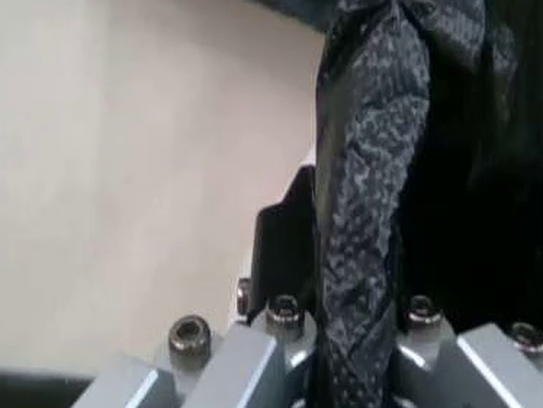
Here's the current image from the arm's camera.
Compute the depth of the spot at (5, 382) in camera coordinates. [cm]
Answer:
49.4
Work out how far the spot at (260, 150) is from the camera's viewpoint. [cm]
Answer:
45.7
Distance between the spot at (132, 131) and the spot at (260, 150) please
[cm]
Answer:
11.9
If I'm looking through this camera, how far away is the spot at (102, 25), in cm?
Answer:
37.5
